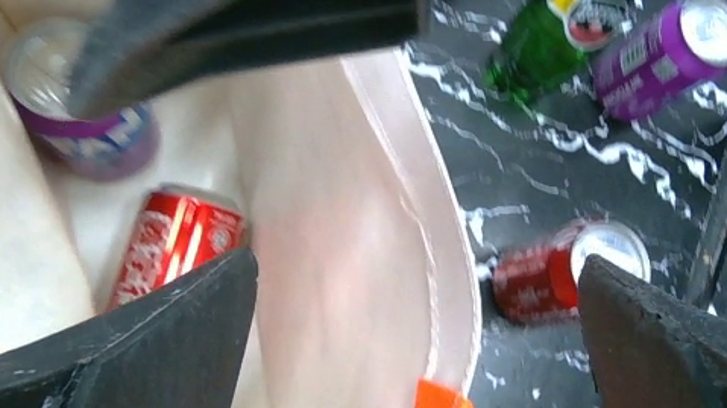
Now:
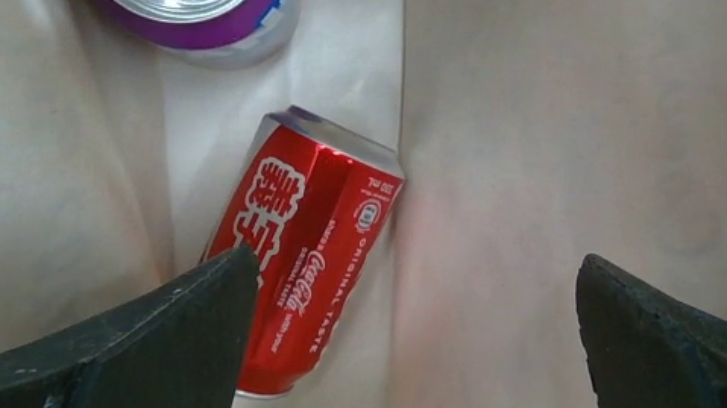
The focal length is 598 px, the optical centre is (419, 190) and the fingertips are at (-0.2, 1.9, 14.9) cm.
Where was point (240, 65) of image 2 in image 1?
[123, 173]
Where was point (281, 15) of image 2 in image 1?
[141, 121]
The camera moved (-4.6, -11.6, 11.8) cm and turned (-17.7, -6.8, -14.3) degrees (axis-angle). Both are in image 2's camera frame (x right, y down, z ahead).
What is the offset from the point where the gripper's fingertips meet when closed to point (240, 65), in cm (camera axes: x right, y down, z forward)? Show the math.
In image 1: (123, 173)
Lens distortion: small
Corrected for the turn = (123, 173) rotated by (17.7, 6.8, 14.3) degrees = (225, -80)
Shift in y = -80 - 65 = -145 px
Pixels from centre = -80 - 190 = -270 px
Depth = (focal length × move down - pixels from centre × move ahead) / shift = (598 × (-11.6) - (-270) × 11.8) / (-145) = (-6936.8 - (-3186)) / (-145) = -3750.8 / (-145) = 25.9 cm
Right of the camera = (x - centre x) × depth / focal length = (240 - 419) × 25.9 / 598 = -7.8 cm
Down from the camera = (y - centre y) × depth / focal length = (65 - 190) × 25.9 / 598 = -5.4 cm
From the fingertips = (right, down, depth) - fingertips = (-7.8, -5.4, 25.9) - (-0.2, 1.9, 14.9) = (-7.6, -7.3, 11.0) cm
Between the fingers? no
